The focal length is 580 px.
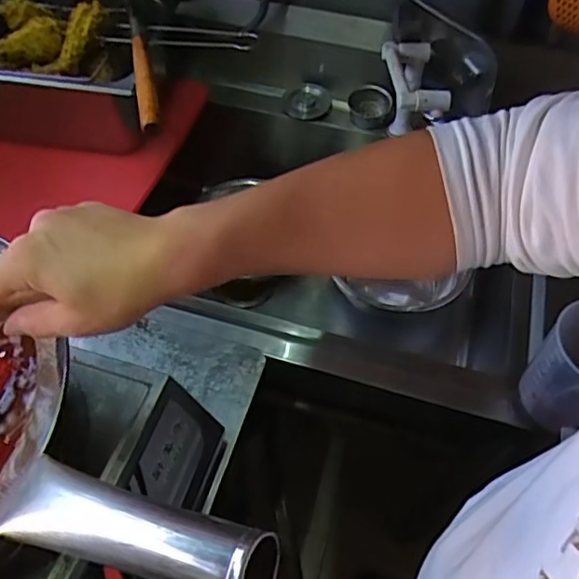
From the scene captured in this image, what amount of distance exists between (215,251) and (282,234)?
4.1 centimetres

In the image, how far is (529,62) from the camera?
3.155ft

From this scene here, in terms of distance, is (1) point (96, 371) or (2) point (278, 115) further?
(2) point (278, 115)

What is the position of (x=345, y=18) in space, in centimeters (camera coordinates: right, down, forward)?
(9.1, -44.3, 93.8)

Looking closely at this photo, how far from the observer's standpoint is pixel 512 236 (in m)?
0.329

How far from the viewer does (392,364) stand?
0.711 meters

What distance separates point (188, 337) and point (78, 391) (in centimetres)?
20.3

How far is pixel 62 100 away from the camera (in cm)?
88.9

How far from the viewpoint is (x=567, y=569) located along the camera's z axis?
27.5cm

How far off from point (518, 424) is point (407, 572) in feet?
2.822

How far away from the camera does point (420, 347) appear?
99.8 cm

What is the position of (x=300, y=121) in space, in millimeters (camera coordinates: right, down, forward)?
(20, -297, 1017)

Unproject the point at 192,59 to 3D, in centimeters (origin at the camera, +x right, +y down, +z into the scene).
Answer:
(-17.7, -41.9, 104.3)

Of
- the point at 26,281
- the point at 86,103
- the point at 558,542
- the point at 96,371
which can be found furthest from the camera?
the point at 86,103

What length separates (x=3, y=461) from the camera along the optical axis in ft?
1.395

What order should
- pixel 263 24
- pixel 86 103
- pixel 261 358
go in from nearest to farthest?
pixel 261 358 → pixel 86 103 → pixel 263 24

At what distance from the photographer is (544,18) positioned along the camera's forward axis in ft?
2.896

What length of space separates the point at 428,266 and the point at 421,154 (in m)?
0.068

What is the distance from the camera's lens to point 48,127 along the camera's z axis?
95.2 cm

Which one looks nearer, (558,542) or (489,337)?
(558,542)

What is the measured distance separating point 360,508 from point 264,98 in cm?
99.5

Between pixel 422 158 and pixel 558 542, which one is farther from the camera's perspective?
pixel 422 158

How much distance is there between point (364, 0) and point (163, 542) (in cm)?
88.3
